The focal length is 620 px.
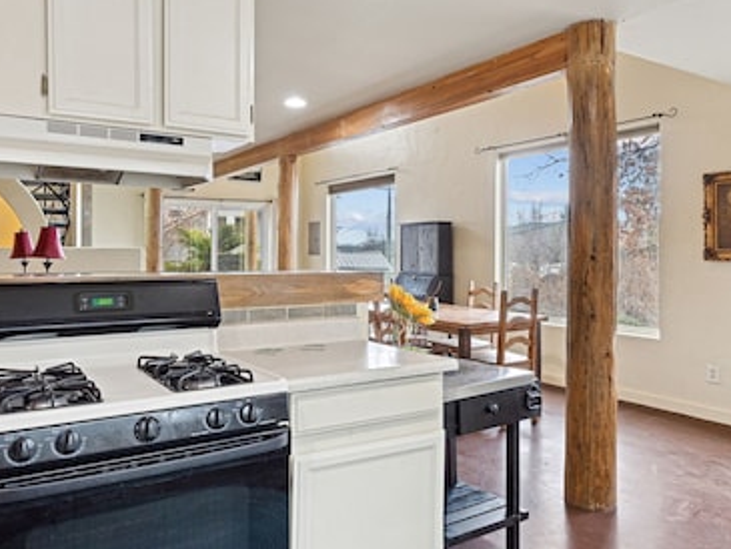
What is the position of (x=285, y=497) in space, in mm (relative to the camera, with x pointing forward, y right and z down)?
(1771, -225, 620)

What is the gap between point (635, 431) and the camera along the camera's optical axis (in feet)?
14.4

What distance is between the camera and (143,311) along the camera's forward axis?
202cm

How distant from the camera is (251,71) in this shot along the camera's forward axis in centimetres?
219

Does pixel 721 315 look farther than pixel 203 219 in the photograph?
No

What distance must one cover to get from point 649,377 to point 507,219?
194cm

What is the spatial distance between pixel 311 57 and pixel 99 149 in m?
2.07

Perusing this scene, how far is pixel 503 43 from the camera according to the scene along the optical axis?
11.2ft

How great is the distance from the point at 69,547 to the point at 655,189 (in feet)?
15.9

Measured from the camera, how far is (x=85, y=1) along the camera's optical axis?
1.84 metres

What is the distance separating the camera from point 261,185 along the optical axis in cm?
991

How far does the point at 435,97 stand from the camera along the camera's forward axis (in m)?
4.22

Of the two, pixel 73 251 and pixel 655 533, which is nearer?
pixel 655 533

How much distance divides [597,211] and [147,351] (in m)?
2.19

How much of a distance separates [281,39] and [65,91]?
181cm

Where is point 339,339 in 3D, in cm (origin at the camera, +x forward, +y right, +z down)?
(258, -11, 26)

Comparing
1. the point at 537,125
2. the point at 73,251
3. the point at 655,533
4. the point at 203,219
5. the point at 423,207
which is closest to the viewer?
the point at 655,533

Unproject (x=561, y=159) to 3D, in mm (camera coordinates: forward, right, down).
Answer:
(5611, 1769, -1048)

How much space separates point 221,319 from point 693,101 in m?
4.09

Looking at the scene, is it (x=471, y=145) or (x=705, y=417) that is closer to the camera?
(x=705, y=417)

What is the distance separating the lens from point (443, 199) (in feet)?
22.1

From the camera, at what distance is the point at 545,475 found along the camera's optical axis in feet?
11.8

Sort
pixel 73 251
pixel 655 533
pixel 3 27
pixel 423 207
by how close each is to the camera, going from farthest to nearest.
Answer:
pixel 423 207, pixel 73 251, pixel 655 533, pixel 3 27
